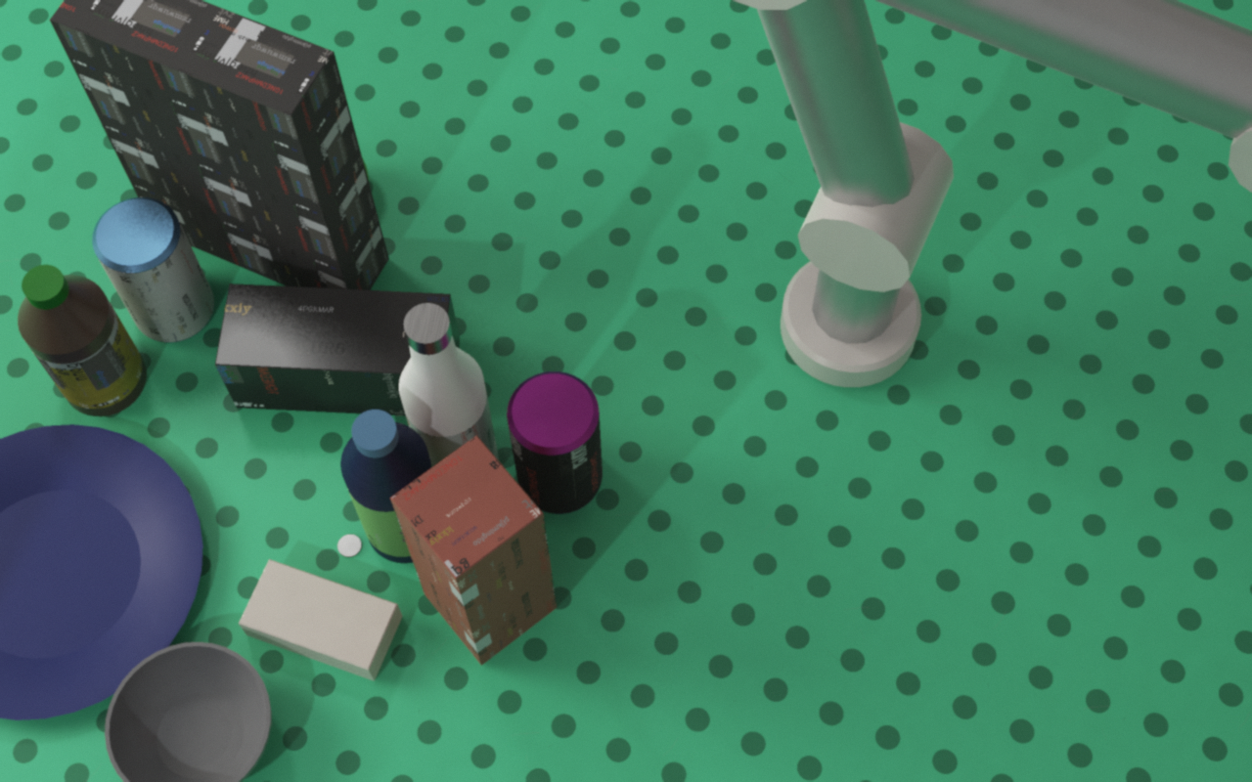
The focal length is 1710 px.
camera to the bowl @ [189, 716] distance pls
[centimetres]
About 124 centimeters
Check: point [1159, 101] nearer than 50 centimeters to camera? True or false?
False
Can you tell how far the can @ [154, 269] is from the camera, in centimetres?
About 128 centimeters
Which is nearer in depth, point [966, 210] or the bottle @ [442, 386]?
The bottle @ [442, 386]
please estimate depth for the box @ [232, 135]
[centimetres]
About 120 centimeters
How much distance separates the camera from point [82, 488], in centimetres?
About 132 centimeters
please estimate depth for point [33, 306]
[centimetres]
About 124 centimeters
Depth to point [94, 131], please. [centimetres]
About 147 centimeters
